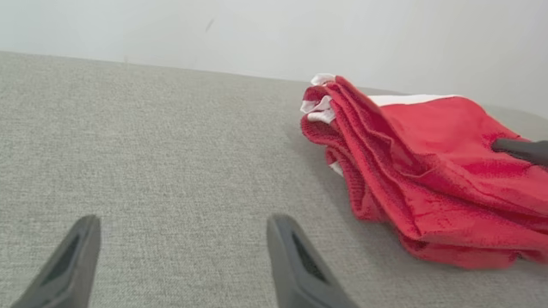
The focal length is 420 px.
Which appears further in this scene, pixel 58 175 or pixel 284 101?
pixel 284 101

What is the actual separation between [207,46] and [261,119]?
0.348 meters

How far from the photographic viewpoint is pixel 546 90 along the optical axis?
955 millimetres

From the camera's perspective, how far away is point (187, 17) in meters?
0.614

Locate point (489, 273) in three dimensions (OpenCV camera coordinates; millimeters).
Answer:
(121, 68, 264)

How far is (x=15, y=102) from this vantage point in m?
0.261

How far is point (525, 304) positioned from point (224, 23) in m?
0.519

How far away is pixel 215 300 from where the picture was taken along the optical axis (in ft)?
0.588

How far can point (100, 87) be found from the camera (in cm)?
31.7

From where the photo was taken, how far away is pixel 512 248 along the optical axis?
0.782 ft

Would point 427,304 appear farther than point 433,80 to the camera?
No

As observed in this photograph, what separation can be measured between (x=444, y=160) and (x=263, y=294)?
0.389 ft

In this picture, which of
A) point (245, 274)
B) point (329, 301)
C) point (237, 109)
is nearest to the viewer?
point (329, 301)

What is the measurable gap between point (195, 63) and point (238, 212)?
464 mm

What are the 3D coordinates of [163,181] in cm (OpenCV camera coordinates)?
(-6.2, 1.5, 23.2)

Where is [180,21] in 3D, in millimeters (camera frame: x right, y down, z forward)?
(-136, -194, 612)

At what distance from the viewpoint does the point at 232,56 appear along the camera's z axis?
671 mm

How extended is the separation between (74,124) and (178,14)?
1.300 feet

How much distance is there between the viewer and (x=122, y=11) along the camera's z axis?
573 mm

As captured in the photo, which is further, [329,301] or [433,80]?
[433,80]

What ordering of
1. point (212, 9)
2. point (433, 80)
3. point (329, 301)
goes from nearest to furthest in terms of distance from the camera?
point (329, 301) < point (212, 9) < point (433, 80)

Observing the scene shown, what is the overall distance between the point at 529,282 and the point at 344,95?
0.152 metres

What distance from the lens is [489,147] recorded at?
12.73 inches
